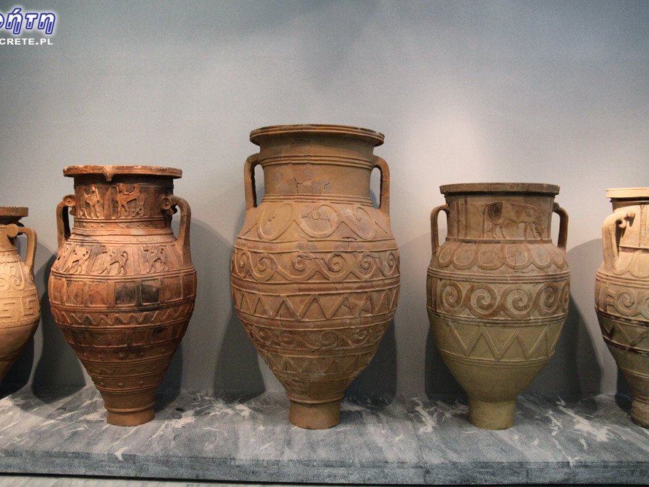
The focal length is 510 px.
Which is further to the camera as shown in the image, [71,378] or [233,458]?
[71,378]

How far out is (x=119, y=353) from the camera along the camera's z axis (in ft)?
6.84

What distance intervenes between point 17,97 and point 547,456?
2919 millimetres

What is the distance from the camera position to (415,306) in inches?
101

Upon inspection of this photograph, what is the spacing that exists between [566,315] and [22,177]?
275 cm

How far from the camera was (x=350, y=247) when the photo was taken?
76.4 inches

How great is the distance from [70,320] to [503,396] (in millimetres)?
1798

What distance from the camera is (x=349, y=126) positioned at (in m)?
1.97

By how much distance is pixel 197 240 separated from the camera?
258 cm

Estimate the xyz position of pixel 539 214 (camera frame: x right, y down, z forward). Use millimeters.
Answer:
(873, -119, 2078)

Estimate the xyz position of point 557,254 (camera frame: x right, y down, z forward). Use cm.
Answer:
(96, 4, 210)

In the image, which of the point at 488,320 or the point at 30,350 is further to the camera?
the point at 30,350

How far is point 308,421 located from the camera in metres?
2.16

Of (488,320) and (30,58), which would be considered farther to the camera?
(30,58)

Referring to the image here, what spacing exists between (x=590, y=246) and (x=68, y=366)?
2748 millimetres

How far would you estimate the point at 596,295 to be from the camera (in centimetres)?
227

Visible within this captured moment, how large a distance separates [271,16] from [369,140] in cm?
92

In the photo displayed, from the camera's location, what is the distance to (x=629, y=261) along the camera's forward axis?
2.14 meters

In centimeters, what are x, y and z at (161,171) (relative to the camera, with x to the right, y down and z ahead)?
(-67, -30, 212)

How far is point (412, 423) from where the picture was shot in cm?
222

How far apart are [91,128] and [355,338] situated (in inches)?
66.9
